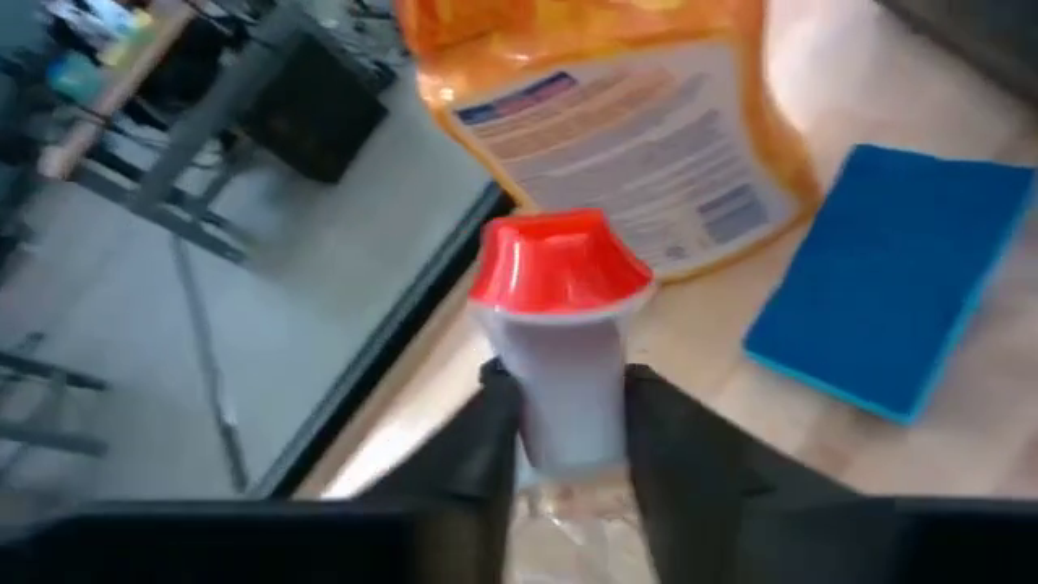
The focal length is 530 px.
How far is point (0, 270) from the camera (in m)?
3.49
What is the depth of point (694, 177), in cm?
20.3
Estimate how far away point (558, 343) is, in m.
0.09
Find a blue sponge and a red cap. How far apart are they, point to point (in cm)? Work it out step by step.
Blue sponge: pixel (900, 300), depth: about 19.2 cm
Red cap: pixel (561, 266), depth: about 9.0 cm
Gap across the image: about 13.3 cm
Depth gap = 19.2 - 9.0 = 10.2 cm
Straight-line distance = sqrt(gap across the image^2 + depth gap^2) = sqrt(13.3^2 + 10.2^2) = 16.8 cm
